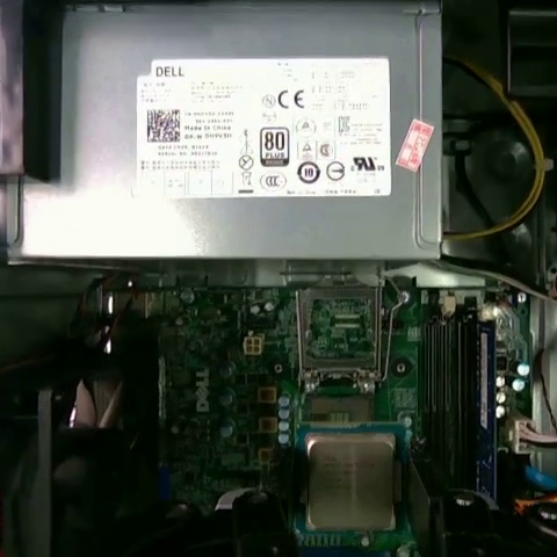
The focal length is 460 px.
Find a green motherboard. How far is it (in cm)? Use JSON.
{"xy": [222, 384], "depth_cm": 28.1}
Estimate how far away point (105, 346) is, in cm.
22.8
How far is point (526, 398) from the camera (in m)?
0.282
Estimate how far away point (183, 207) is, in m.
0.140
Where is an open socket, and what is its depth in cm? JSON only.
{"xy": [339, 326], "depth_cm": 28.2}
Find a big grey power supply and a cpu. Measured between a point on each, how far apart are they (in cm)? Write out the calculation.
Big grey power supply: at (233, 139), depth ≈ 14.0 cm
Cpu: at (351, 478), depth ≈ 15.1 cm
Difference in the image plane ≈ 11.4 cm
Depth difference = 15.1 - 14.0 = 1.1 cm
Straight-line distance = sqrt(difference in the image plane^2 + depth difference^2) = sqrt(11.4^2 + 1.1^2) = 11.5 cm
